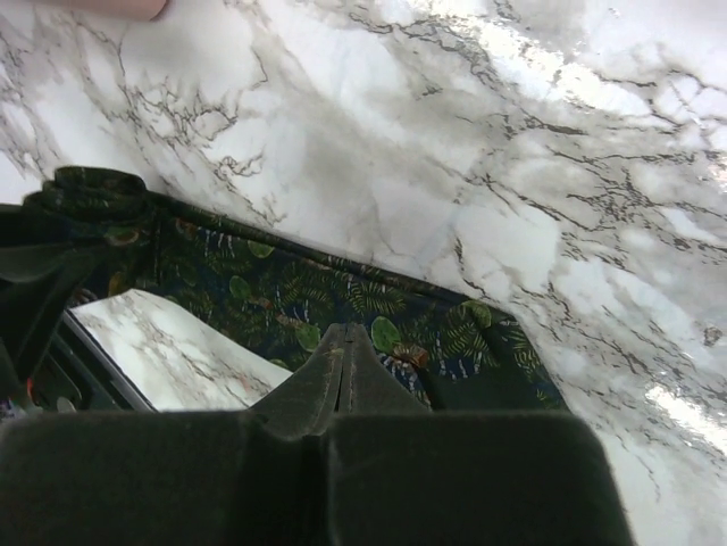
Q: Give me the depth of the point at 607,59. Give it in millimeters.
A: About 144 mm.
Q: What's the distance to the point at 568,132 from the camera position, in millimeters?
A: Its depth is about 155 mm.
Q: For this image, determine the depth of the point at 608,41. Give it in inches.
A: The point at 608,41 sits about 5.6 in away.
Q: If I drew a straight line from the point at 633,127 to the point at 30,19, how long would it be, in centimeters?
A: Around 35.8 cm, point to point.
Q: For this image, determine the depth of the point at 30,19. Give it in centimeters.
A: Maybe 28.7 cm.
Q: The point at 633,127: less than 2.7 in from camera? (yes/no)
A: no
